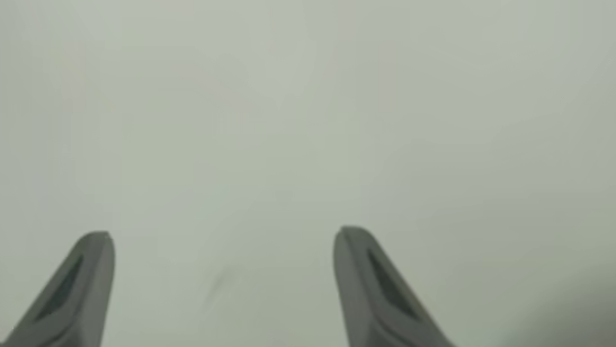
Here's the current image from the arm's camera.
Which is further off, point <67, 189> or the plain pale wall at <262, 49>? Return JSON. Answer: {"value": "point <67, 189>"}
